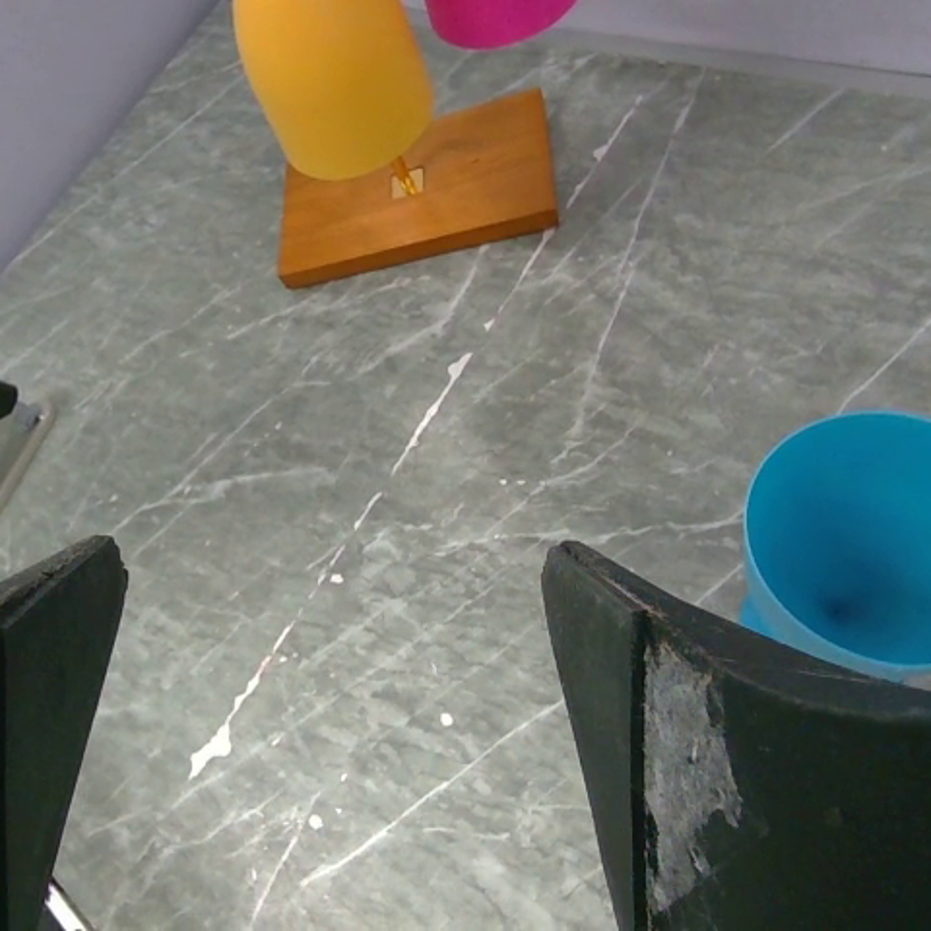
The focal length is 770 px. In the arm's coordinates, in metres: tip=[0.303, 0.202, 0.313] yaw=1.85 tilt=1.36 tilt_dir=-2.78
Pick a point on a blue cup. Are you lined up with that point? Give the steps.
Blue cup: at (858, 503)
Spot straight below the gripper: (571, 729)
Error right in the image ≈ 0.133 m
Error up in the image ≈ 0.066 m
Image right, in the arm's axes = (cos(yaw), sin(yaw)) = (cos(1.85), sin(1.85)) = (-0.276, 0.961)
Image up, in the arm's axes = (-sin(yaw), cos(yaw)) = (-0.961, -0.276)
Move = error right · image right + error up · image up = 0.133 · (-0.276, 0.961) + 0.066 · (-0.961, -0.276) = (-0.100, 0.110) m
New position = tip + move = (0.303, 0.202) + (-0.100, 0.110) = (0.203, 0.312) m
Distance to move = √((-0.100)² + 0.110²) = 0.149 m
Lined up (within 0.02 m)? 0.149 ≥ 0.02, so no
